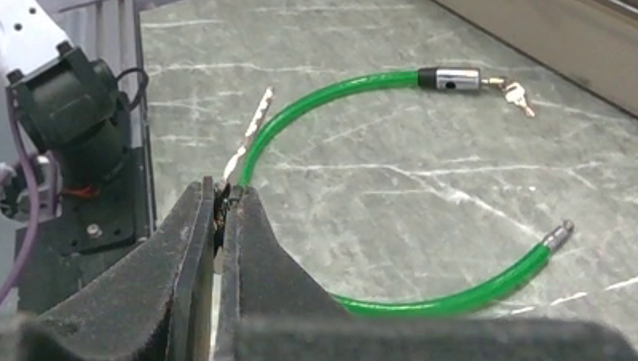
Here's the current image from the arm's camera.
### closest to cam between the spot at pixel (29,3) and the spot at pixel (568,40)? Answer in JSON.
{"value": "spot at pixel (29,3)"}

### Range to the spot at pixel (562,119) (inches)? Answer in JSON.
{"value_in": 25.5}

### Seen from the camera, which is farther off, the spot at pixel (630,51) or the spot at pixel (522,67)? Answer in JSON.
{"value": "spot at pixel (522,67)"}

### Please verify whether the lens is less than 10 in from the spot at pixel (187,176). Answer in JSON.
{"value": false}

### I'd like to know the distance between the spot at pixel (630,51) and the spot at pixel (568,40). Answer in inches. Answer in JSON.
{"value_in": 2.5}

